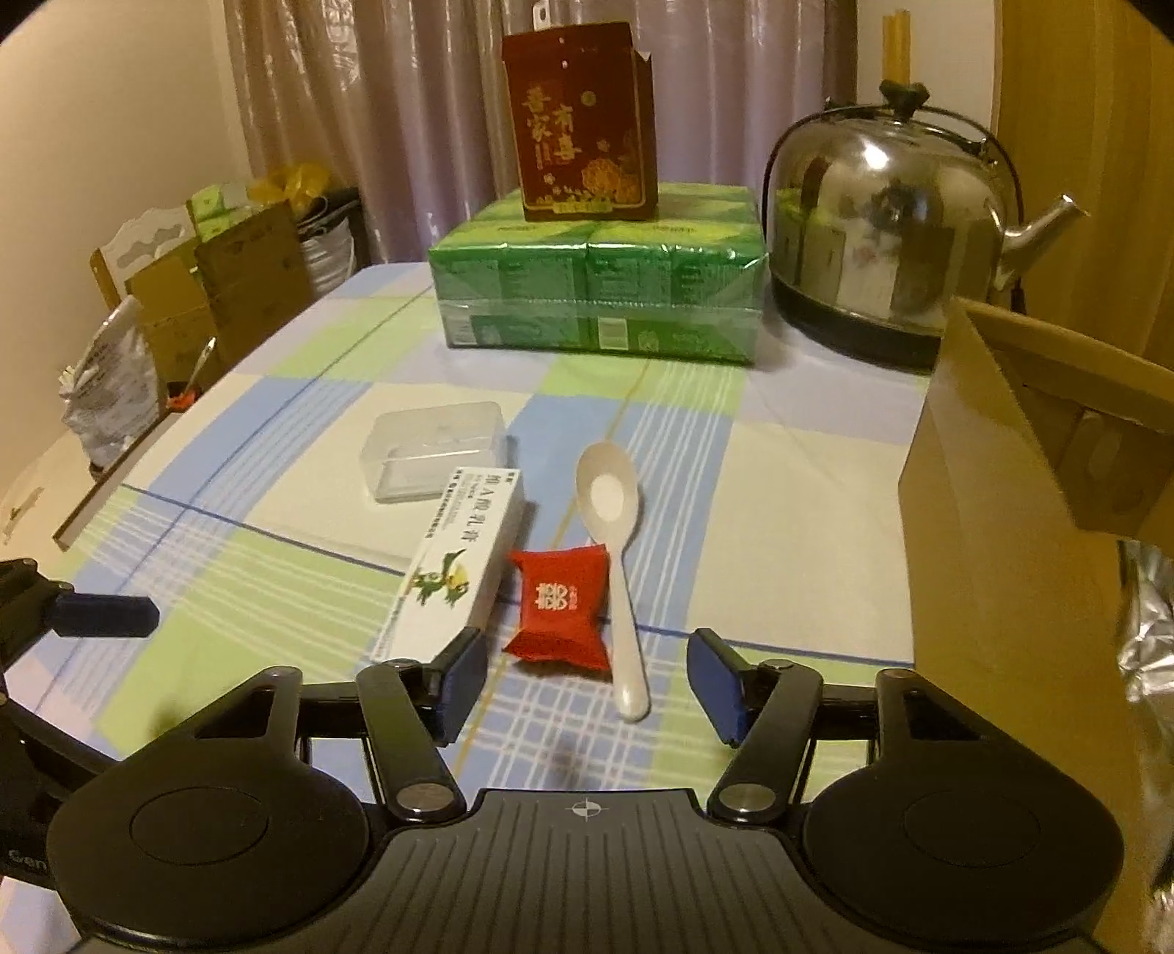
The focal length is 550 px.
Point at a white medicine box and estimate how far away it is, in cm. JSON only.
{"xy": [459, 562], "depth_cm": 24.9}
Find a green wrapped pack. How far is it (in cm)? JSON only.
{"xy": [599, 301], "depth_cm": 38.9}
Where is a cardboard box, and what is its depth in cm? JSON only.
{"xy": [1028, 514], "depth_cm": 12.7}
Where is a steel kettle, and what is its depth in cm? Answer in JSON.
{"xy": [892, 228], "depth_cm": 34.4}
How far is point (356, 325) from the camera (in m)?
0.517
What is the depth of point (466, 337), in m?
0.441
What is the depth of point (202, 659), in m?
0.240
